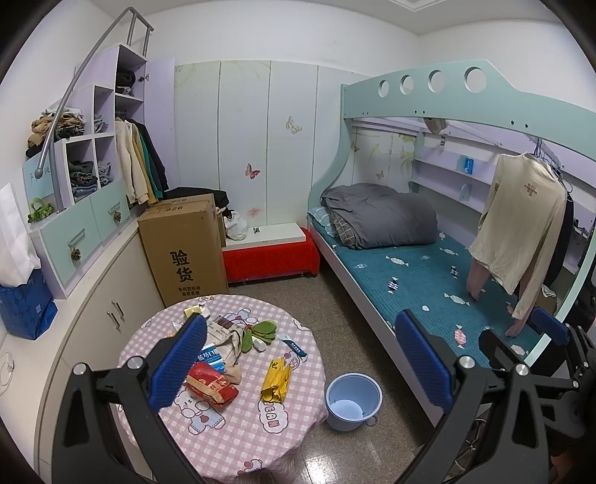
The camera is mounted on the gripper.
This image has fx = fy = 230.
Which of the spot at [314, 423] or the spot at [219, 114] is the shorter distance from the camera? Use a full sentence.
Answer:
Comparing the spot at [314, 423] and the spot at [219, 114], the smaller distance from the camera belongs to the spot at [314, 423].
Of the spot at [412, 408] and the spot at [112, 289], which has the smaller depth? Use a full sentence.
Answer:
When the spot at [412, 408] and the spot at [112, 289] are compared by distance to the camera, the closer is the spot at [112, 289].
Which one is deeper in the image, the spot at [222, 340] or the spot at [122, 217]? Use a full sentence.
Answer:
Between the spot at [122, 217] and the spot at [222, 340], the object deeper in the scene is the spot at [122, 217].
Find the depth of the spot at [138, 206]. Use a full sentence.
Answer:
The camera sees the spot at [138, 206] at a depth of 121.2 cm.
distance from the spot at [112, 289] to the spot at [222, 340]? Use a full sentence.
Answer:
The real-world distance between the spot at [112, 289] and the spot at [222, 340] is approximately 68.6 cm.
